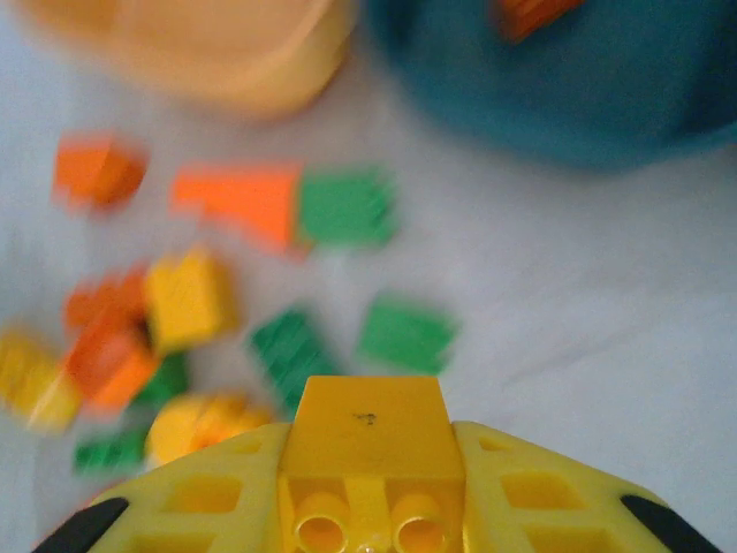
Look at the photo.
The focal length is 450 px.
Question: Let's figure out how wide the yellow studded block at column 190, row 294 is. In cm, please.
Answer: 3.9

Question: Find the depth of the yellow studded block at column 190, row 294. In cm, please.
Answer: 21.4

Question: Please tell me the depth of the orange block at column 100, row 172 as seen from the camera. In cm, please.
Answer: 22.8

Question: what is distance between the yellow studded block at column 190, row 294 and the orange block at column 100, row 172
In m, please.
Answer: 0.081

